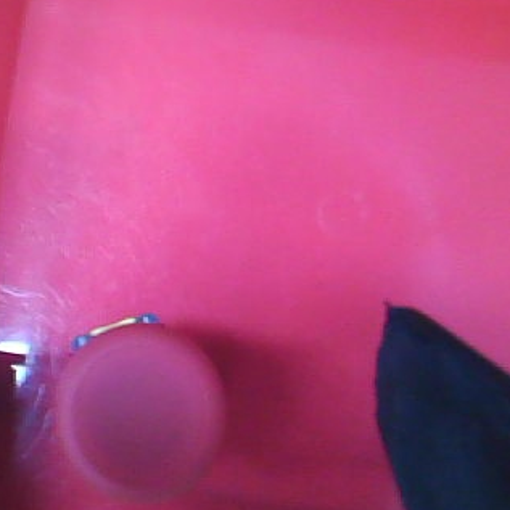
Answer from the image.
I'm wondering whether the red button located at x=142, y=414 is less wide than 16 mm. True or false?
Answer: false
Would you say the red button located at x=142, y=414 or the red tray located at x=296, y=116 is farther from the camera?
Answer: The red tray is more distant.
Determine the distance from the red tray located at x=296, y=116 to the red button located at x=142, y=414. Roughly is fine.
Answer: Best guess: 127 mm.
